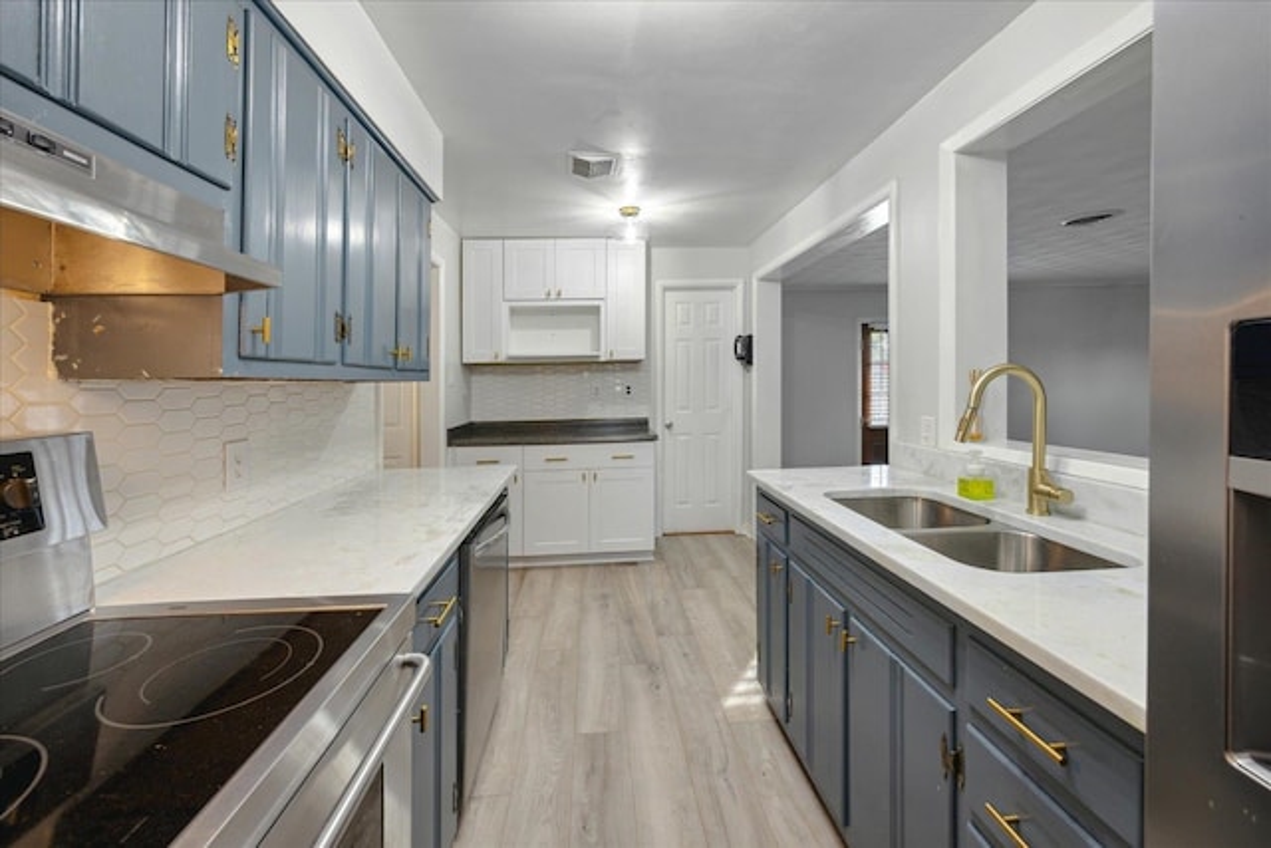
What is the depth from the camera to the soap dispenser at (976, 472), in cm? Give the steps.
Edges: (976, 450), (976, 501)
Real size parallel to the image plane ≈ 16.7 cm
Size in pixels = 501 − 450 = 51 px
Focal length ≈ 570 px
Depth = focal length × real size ÷ size in pixels = 570 × 16.7 ÷ 51 = 186.6 cm
